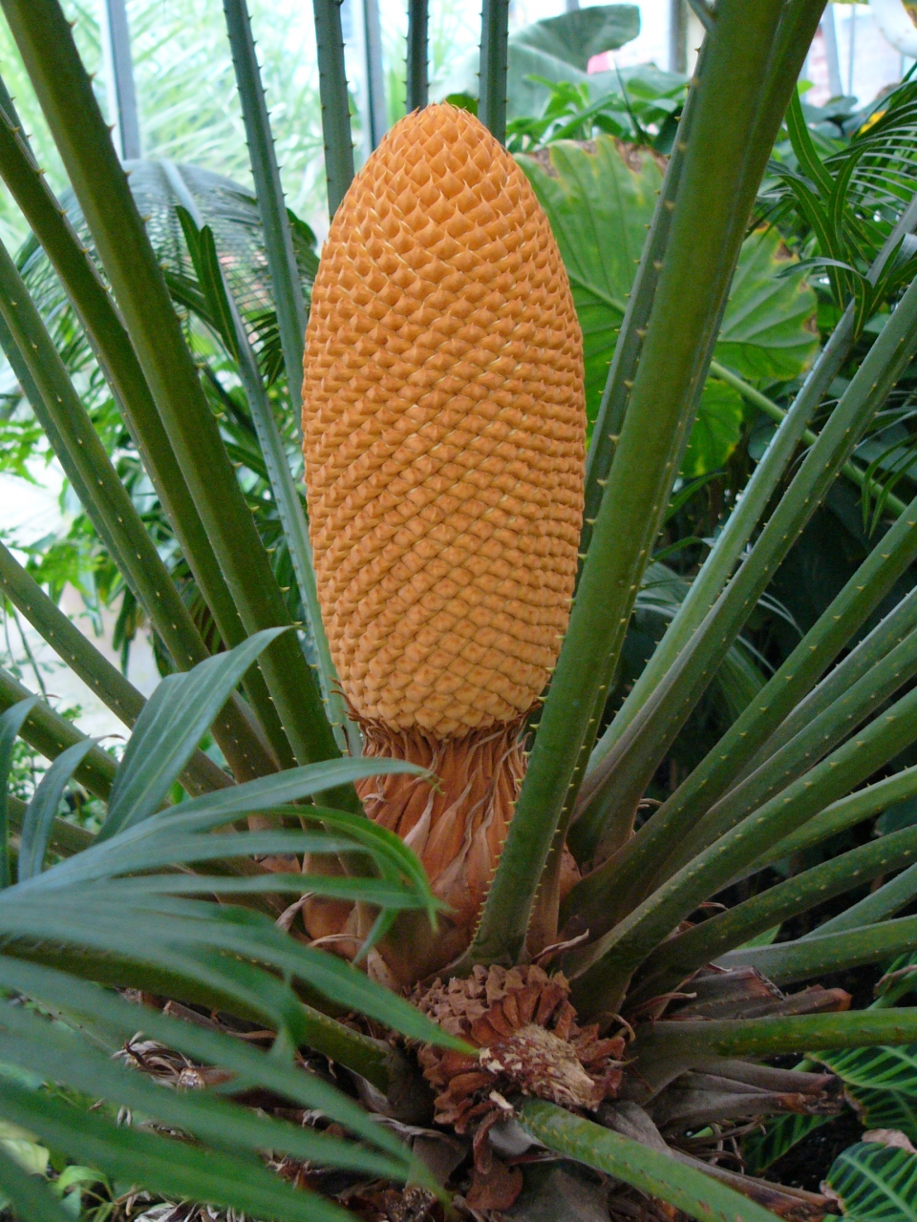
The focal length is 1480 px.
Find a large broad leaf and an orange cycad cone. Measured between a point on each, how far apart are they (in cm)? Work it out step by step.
Large broad leaf: pixel (609, 265), depth ≈ 146.8 cm
Orange cycad cone: pixel (444, 484), depth ≈ 88.9 cm
Offset across the image ≈ 31.1 cm
Depth offset = 146.8 − 88.9 = 57.9 cm
Straight-line distance = √(offset across the image² + depth offset²) = √(31.1² + 57.9²) = 65.7 cm
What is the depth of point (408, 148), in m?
0.885
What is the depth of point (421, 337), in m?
0.876
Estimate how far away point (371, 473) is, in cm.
89.9
